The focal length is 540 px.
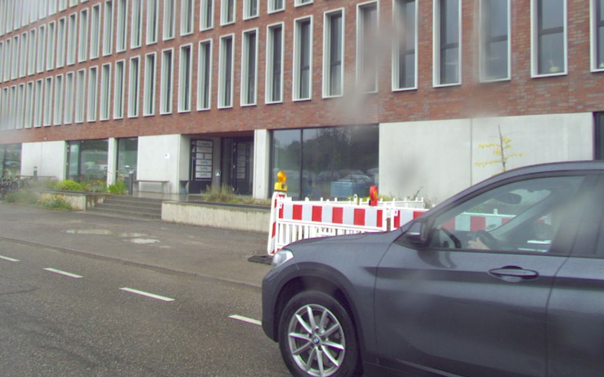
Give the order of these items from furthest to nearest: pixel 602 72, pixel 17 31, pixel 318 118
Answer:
1. pixel 17 31
2. pixel 318 118
3. pixel 602 72

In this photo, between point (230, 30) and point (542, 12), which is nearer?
point (542, 12)

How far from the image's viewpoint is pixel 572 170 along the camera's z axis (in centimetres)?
300

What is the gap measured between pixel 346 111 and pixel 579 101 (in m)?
6.85

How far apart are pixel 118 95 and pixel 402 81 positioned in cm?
1619

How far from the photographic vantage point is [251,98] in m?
21.4

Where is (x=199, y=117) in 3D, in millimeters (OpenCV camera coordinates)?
(-4364, -2960, 22703)

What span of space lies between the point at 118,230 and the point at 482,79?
10552mm

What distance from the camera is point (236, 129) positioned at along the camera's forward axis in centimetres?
2137

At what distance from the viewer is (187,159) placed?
2389 cm

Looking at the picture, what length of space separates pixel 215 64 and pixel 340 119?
22.6 ft

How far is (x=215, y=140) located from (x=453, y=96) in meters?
12.7

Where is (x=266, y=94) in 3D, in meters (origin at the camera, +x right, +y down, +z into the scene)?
(-1.34, -3.42, 20.06)

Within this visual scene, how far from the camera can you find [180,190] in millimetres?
23698

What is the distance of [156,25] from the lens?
1000 inches

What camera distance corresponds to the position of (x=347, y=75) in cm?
2142

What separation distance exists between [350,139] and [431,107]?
38.2ft

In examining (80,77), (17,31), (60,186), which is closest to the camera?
(60,186)

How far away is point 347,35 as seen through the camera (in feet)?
58.3

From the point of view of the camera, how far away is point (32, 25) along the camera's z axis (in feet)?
110

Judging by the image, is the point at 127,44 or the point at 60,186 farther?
the point at 127,44

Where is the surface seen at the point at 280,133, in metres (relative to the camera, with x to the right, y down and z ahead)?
(-0.85, -2.04, 20.80)

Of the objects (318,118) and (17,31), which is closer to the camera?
(318,118)
